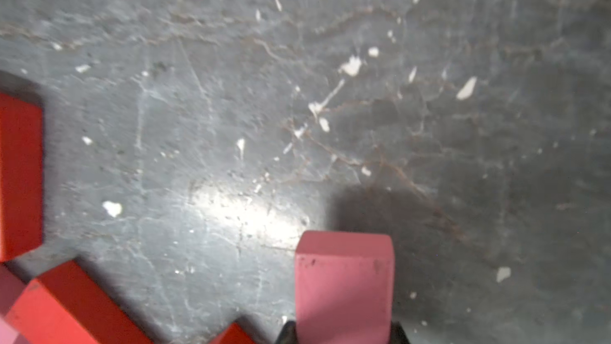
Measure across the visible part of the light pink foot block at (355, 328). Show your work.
Actual span ≈ 3.1 cm
Edge pixels: (296, 328), (390, 328)
Span in pixels = 390 − 296 = 94 px
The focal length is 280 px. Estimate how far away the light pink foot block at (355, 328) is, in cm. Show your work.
Depth = focal length × actual span ÷ span in pixels = 280 × 3.1 ÷ 94 = 9.2 cm
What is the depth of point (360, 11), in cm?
8.9
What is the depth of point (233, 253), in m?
0.114
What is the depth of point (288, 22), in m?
0.093
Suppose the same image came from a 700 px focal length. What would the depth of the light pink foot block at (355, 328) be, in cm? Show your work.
Depth = focal length × actual span ÷ span in pixels = 700 × 3.1 ÷ 94 = 23.1 cm
